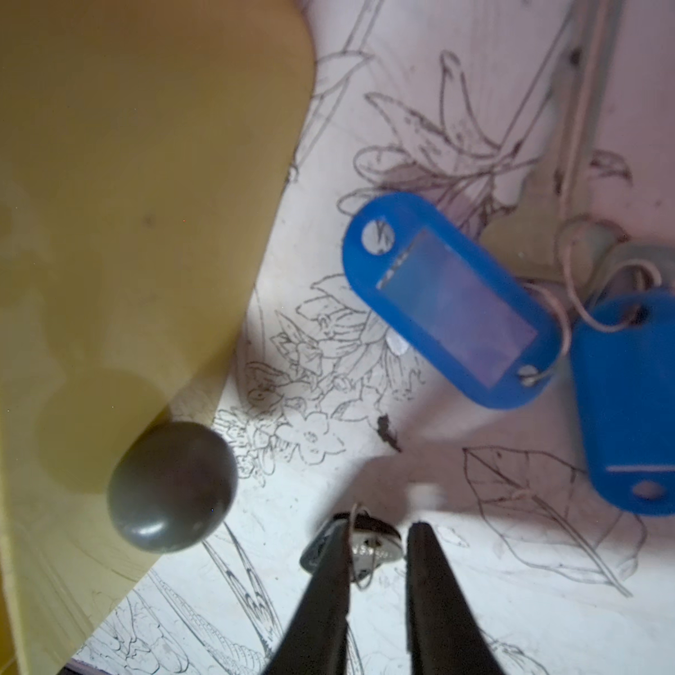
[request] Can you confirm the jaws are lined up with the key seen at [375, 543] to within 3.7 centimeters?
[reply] Yes.
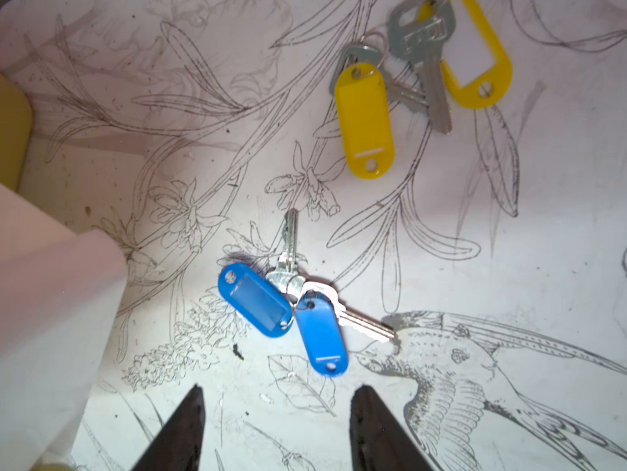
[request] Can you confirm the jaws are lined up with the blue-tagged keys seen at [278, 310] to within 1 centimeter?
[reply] No.
